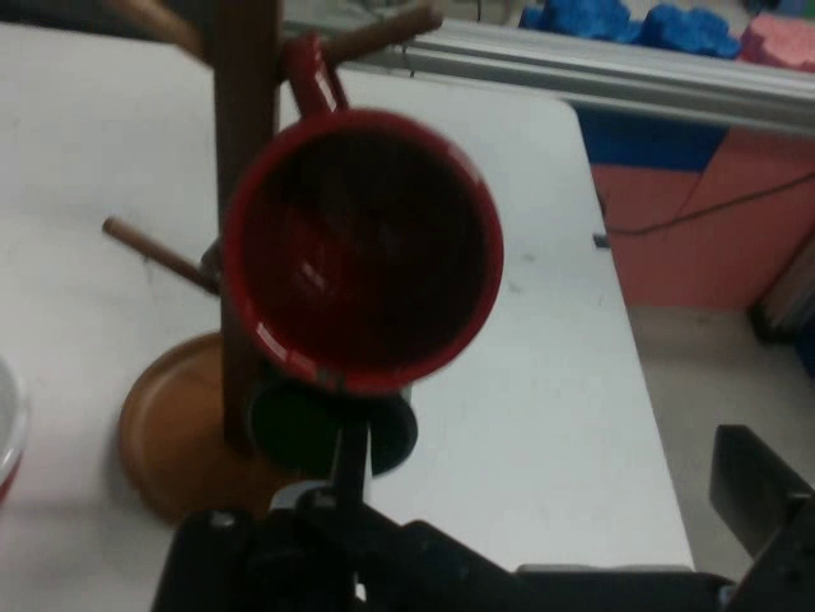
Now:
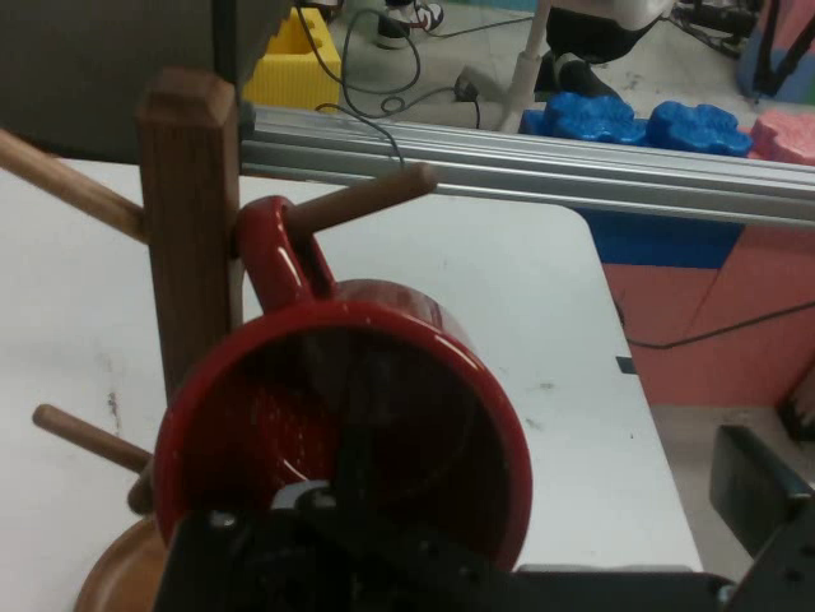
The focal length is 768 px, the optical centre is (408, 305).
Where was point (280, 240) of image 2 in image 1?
[316, 66]
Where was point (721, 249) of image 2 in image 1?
[704, 152]
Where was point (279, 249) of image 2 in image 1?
[314, 73]
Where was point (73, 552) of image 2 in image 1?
[116, 372]
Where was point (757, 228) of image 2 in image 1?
[739, 134]
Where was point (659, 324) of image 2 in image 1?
[641, 225]
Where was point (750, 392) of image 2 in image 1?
[724, 293]
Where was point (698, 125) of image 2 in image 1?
[690, 28]
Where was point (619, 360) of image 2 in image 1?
[595, 237]
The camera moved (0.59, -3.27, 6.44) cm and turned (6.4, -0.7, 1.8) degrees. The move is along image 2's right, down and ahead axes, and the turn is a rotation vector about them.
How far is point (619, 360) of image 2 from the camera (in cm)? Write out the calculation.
In image 1: (595, 237)
Lens distortion: small
Corrected for the turn = (595, 237) rotated by (-6.4, 0.7, -1.8) degrees = (603, 317)
Disparity in y = 317 − 360 = -43 px
Pixels from centre = 317 − 305 = 12 px
Depth = (focal length × move down − pixels from centre × move ahead) ÷ disparity = (768 × (-3.27) − 12 × 6.44) ÷ (-43) = (-2511.36 − 77.28) ÷ (-43) = -2588.64 ÷ (-43) = 60.2 cm
